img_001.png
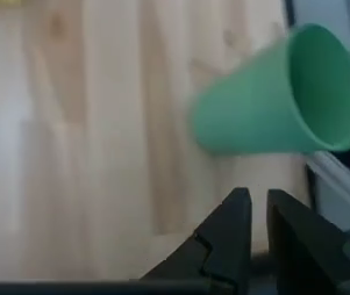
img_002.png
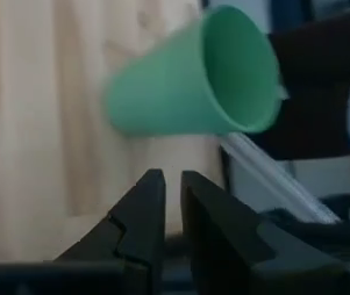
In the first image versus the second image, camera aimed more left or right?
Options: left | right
left
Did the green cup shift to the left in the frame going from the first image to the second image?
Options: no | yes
yes
